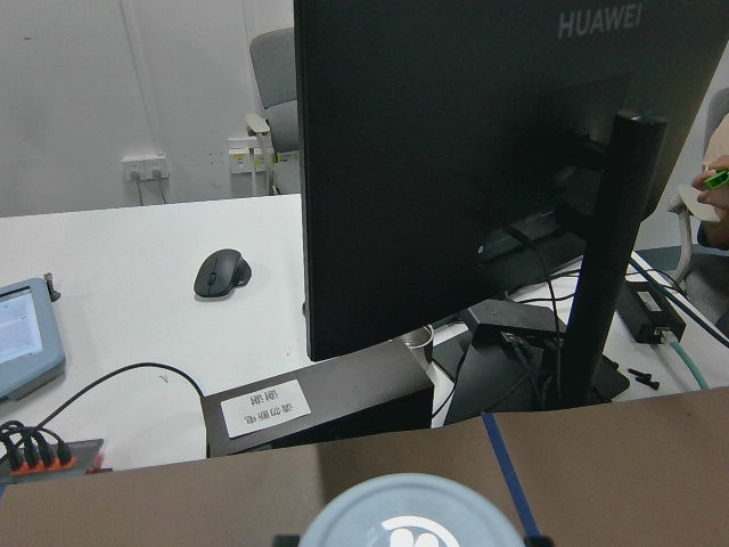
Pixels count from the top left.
the monitor @ [478, 171] observed depth: 44.1 centimeters
proximity winner the point at [27, 19] vs the point at [115, 225]: the point at [115, 225]
the point at [375, 419] distance to camera: 53.2 centimeters
the point at [382, 331] vs the point at [115, 62] nearer camera: the point at [382, 331]
